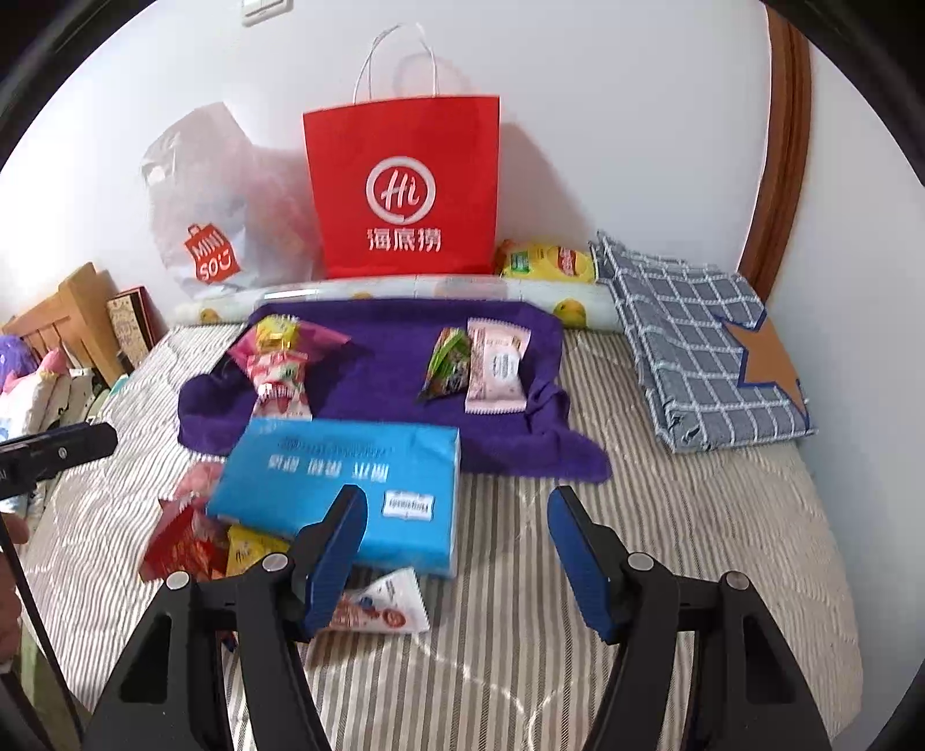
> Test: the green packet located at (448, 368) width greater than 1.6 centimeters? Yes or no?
yes
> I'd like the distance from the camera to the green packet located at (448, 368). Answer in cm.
30.3
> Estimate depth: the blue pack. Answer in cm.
19.3
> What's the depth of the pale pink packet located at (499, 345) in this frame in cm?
29.3
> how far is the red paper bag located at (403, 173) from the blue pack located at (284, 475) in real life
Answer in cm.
34.4
